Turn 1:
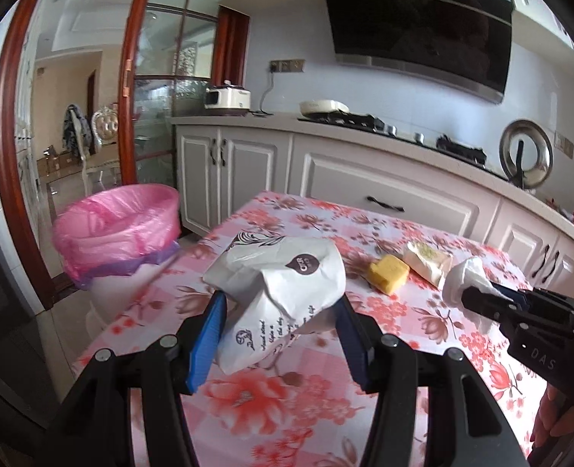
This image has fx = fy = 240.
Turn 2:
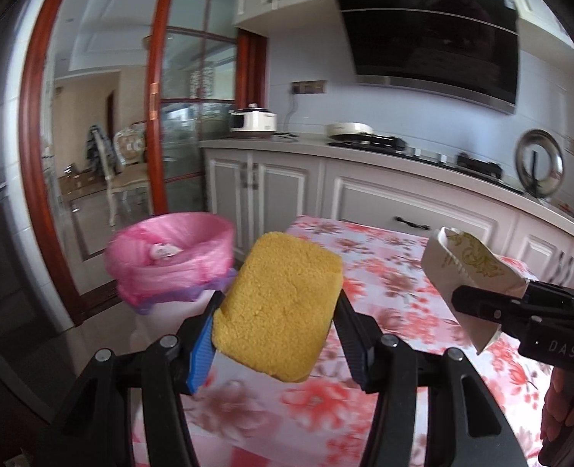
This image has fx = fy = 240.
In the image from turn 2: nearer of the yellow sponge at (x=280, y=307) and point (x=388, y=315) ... The yellow sponge at (x=280, y=307).
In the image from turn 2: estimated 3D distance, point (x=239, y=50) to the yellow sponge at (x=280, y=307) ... 72 inches.
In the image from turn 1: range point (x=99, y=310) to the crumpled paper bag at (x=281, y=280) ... 16 inches.
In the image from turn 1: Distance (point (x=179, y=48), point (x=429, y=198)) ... 61 inches.
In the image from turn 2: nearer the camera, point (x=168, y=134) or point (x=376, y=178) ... Point (x=376, y=178).
